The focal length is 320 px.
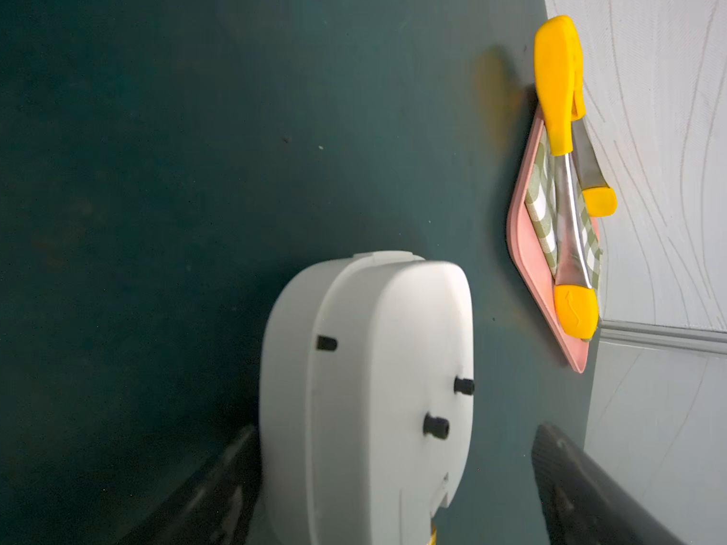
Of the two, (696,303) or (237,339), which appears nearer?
(237,339)

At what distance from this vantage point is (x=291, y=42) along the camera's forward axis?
12.6cm

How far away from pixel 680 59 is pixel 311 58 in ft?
1.487

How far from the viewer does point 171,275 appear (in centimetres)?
10.2

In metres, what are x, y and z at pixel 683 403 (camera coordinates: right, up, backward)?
(0.550, -0.211, -0.513)

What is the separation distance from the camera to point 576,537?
7.8cm

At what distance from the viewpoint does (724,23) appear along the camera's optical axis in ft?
0.982

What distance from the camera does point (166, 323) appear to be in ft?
0.332

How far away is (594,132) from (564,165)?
0.179m

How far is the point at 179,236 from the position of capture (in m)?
0.103

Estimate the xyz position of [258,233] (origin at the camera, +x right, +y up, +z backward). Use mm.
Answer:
(-38, 13, -120)

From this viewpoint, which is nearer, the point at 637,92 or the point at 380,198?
the point at 380,198

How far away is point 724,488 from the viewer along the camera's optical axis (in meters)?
0.433

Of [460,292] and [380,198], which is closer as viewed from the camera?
[460,292]

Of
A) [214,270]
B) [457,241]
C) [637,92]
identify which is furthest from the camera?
[637,92]

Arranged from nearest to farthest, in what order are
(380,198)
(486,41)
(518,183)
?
1. (380,198)
2. (486,41)
3. (518,183)

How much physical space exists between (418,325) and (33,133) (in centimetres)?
10.7

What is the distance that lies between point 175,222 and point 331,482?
0.272ft

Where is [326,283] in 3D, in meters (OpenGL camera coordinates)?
(-0.010, -0.003, -0.095)

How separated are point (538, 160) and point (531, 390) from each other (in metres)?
0.231

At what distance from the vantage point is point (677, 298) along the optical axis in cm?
51.0

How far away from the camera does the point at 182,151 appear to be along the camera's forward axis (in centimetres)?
10.2

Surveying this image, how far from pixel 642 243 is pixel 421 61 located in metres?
0.512
